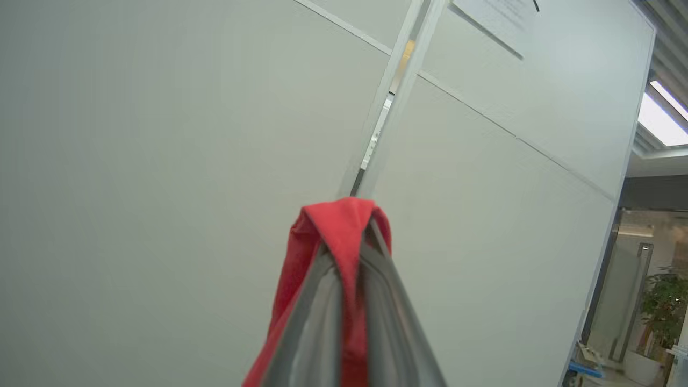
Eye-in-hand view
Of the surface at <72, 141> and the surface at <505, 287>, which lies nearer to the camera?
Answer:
The surface at <72, 141> is closer.
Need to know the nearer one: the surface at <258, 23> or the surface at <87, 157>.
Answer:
The surface at <87, 157>.
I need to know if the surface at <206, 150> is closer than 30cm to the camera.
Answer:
nope
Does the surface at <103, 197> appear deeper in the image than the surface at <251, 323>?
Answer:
nope
